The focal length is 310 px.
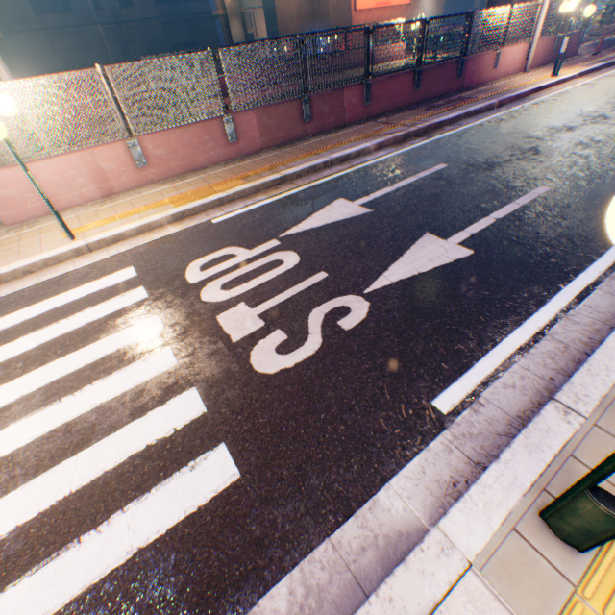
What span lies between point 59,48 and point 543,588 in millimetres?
52722

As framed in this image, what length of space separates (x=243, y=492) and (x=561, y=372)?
9.55ft

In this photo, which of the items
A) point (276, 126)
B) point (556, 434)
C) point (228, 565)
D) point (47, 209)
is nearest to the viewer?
point (228, 565)

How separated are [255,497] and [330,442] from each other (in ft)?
2.28

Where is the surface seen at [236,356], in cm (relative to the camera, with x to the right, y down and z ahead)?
(-77, 53, 335)

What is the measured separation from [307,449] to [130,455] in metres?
1.53

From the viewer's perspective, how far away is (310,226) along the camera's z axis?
5430mm

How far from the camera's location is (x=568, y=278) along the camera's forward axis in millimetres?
3695

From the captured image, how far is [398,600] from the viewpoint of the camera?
165cm

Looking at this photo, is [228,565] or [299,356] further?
[299,356]

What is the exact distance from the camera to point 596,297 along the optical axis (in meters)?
3.40

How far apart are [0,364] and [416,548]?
4740 millimetres

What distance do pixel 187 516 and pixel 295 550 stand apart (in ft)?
2.71

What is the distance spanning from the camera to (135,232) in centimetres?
577

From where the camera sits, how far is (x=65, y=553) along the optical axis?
2.16m

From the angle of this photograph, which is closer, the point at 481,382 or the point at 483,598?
the point at 483,598

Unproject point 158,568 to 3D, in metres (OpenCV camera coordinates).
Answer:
(-0.99, 1.73, 2.04)

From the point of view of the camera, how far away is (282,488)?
2314 millimetres

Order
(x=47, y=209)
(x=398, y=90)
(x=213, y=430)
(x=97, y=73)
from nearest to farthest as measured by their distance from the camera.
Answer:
(x=213, y=430)
(x=97, y=73)
(x=47, y=209)
(x=398, y=90)

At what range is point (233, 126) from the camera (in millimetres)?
7742

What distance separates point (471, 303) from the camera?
3.56m

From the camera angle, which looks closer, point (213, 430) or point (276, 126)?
point (213, 430)

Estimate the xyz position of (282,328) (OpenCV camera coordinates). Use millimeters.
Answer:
(-298, 242, 3598)
